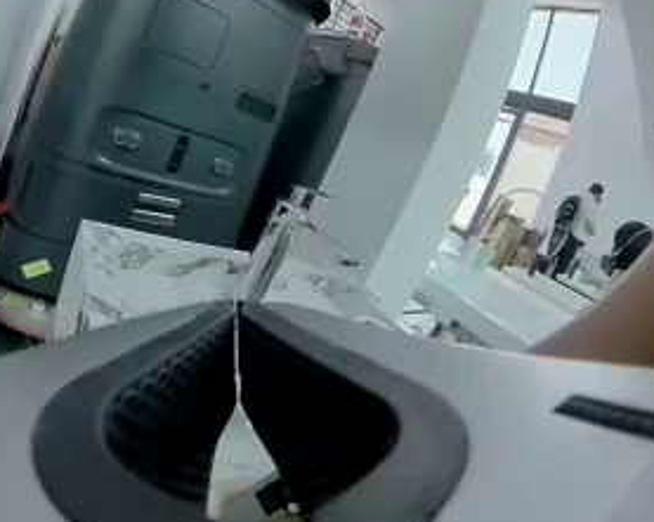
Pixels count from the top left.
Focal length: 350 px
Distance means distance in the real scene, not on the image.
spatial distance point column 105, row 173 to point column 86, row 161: 0.045 m.
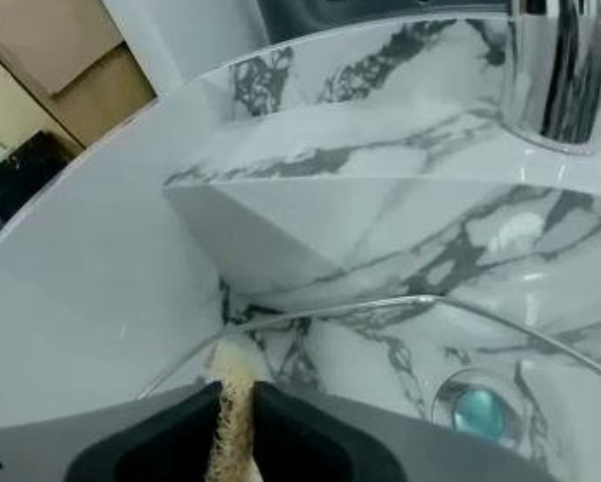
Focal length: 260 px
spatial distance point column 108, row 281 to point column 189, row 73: 0.491 m.
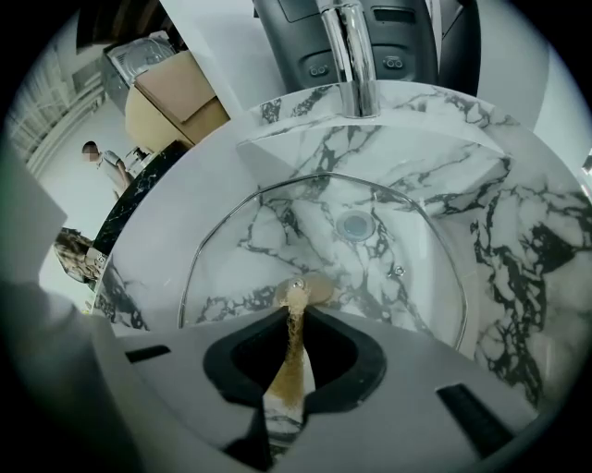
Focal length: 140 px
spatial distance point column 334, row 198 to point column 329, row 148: 0.090 m.
